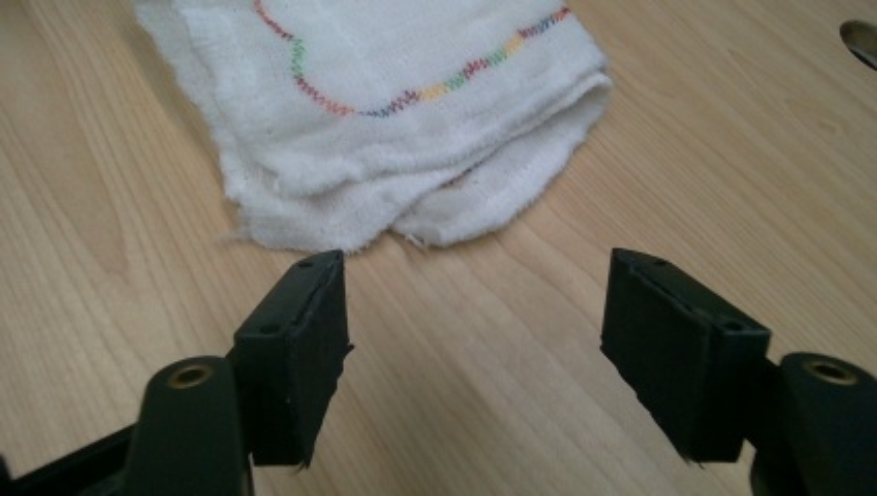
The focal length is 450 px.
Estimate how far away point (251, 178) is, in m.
0.15
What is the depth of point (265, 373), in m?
0.06
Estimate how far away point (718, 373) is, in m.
0.07
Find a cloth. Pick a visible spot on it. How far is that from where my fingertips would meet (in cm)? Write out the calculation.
Where the fingertips would meet: at (473, 274), depth ≈ 11.2 cm
Cloth: at (400, 112), depth ≈ 15.7 cm
Ahead = object depth - fingertip depth = 15.7 - 11.2 = 4.5 cm
Right of the fingertips ≈ -2.2 cm
Down from the fingertips ≈ -5.4 cm
Total distance = √(ahead² + right² + down²) = √(4.5² + (-2.2)² + (-5.4)²) = 7.4 cm
